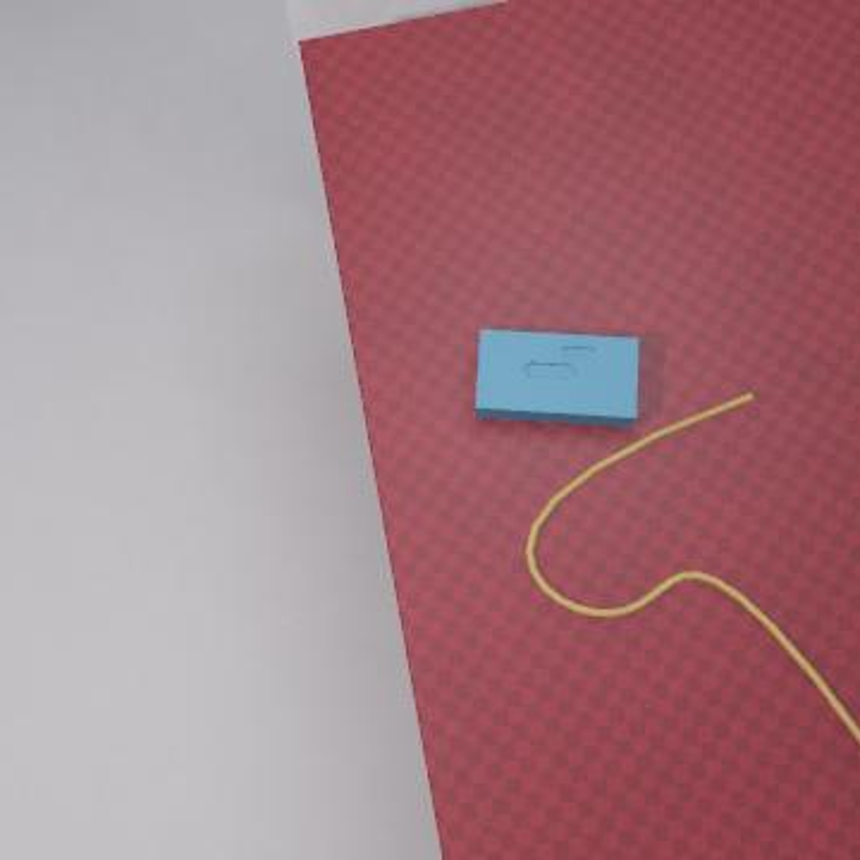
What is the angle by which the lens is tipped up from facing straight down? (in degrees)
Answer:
15
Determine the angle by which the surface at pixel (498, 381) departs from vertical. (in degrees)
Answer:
90
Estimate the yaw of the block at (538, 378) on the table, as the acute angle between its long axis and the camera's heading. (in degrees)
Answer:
82
